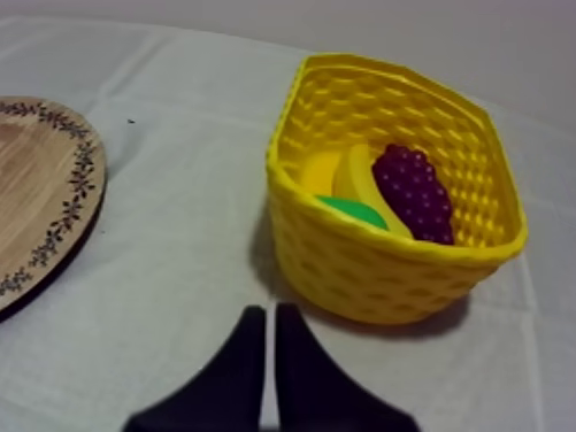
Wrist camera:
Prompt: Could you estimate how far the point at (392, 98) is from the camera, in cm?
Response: 40.5 centimeters

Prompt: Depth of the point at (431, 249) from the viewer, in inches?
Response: 9.1 inches

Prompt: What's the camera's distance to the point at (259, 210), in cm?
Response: 37.8 centimeters

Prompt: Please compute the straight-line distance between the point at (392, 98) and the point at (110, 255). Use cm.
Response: 28.5 centimeters

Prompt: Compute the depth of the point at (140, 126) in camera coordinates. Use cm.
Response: 43.2 centimeters

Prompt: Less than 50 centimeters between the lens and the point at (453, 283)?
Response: yes

